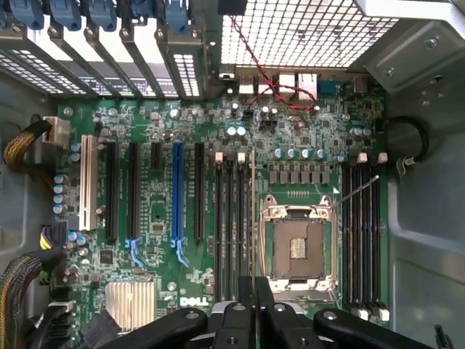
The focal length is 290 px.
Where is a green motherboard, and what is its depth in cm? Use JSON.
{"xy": [225, 172], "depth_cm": 27.6}
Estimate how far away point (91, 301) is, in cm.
26.6
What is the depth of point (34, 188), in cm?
24.7
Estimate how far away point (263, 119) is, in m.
0.282
